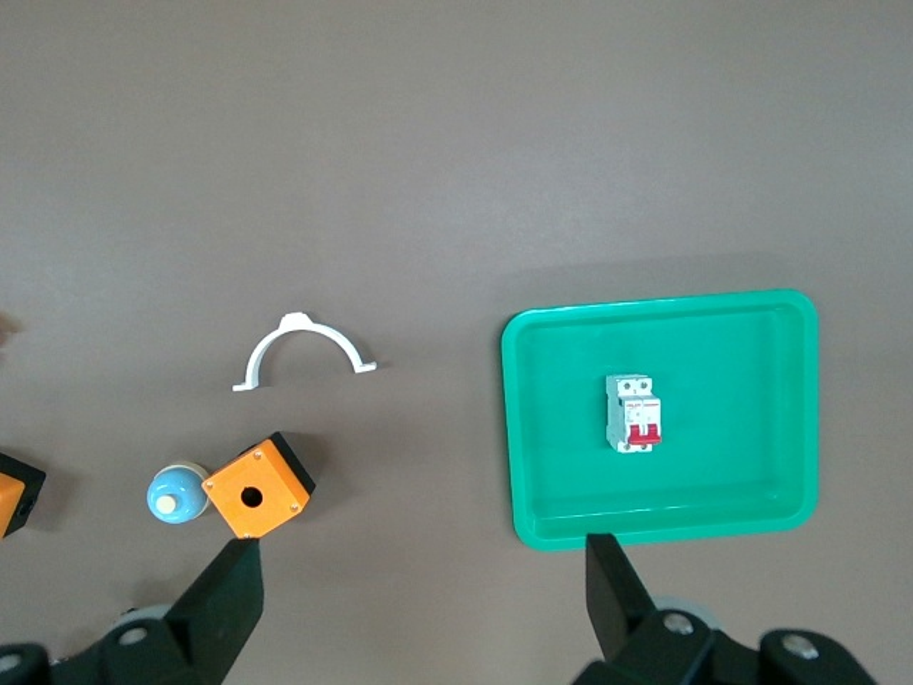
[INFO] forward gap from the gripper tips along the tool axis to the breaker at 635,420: 36.9 centimeters
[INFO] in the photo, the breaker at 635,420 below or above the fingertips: above
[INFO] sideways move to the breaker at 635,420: 18.6 centimeters to the right
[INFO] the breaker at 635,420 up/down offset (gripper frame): 5.7 centimeters down
